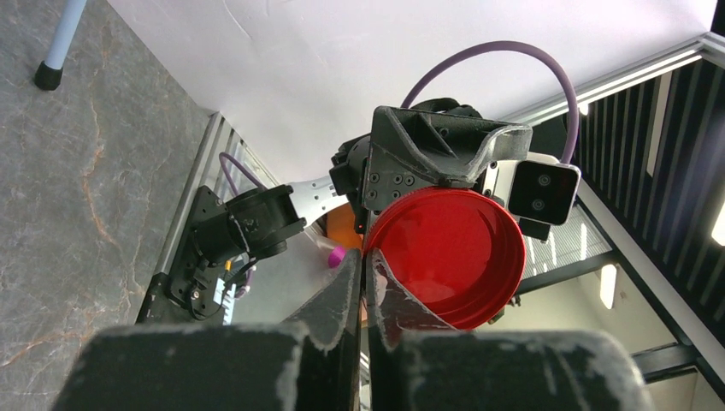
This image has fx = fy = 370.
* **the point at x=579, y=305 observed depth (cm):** 380.3
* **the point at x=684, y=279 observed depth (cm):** 312.7
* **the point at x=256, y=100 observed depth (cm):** 70.6
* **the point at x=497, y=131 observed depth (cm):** 19.9
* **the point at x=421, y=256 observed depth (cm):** 15.5
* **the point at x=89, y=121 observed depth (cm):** 42.1
